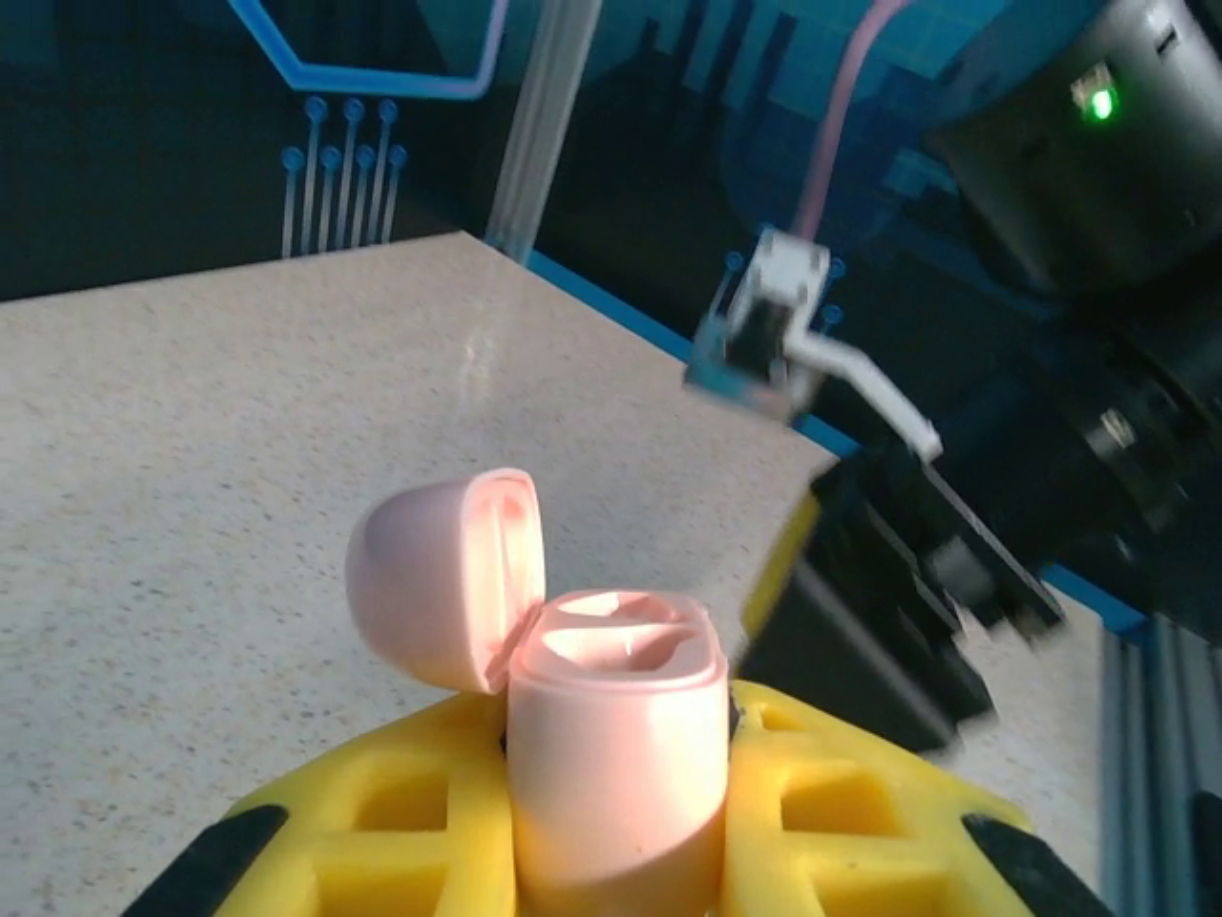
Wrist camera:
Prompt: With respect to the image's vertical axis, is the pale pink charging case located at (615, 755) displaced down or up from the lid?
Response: down

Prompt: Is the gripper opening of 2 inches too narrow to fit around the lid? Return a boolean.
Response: false

